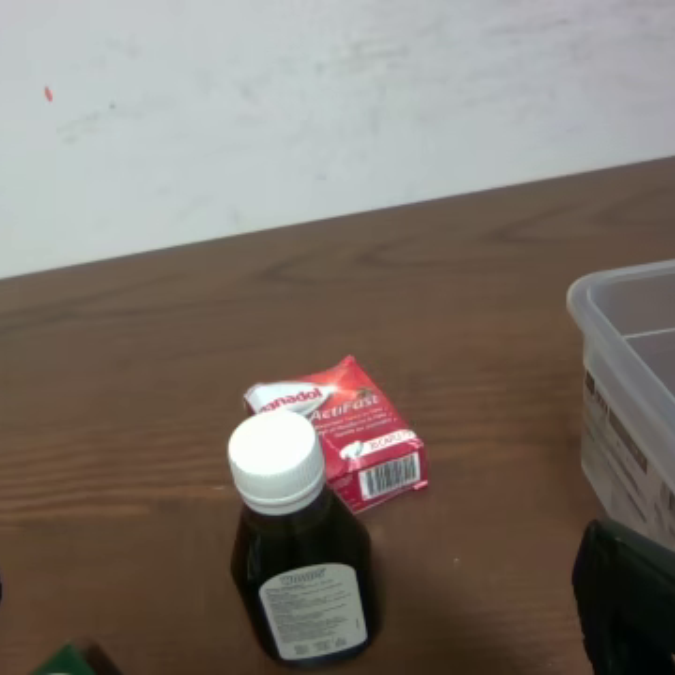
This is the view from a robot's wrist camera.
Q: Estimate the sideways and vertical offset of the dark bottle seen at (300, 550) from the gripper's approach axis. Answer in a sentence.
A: Shift 11 mm to the right and 83 mm down.
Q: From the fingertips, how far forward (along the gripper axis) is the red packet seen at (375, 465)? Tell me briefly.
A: Still 165 mm.
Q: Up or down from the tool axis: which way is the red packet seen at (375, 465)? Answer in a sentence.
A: To aim directly at the red packet seen at (375, 465), the end effector must shift, in its own frame, down.
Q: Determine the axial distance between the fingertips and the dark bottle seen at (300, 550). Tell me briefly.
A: Roughly 83 mm.
